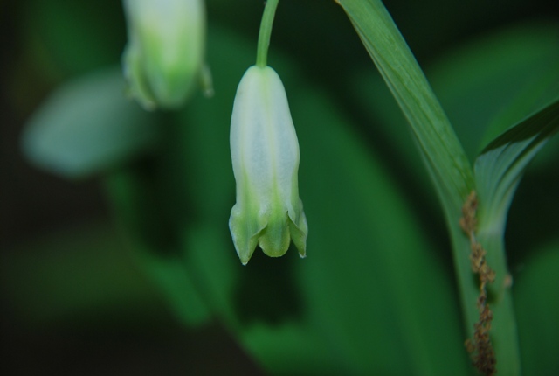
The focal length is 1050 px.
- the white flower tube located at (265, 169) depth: 10.5 cm
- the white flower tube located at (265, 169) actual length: 1.9 cm
